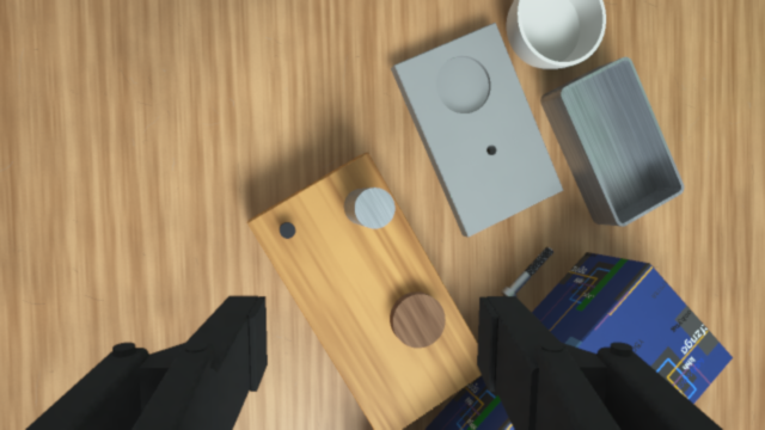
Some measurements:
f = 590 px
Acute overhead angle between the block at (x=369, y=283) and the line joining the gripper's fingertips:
59 deg
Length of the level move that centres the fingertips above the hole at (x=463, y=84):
13.3 cm
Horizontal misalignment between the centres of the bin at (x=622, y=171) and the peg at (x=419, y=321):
16.1 cm
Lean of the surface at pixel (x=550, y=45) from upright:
90 deg
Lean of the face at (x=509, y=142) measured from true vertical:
90 deg
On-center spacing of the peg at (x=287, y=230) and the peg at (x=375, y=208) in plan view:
4.1 cm
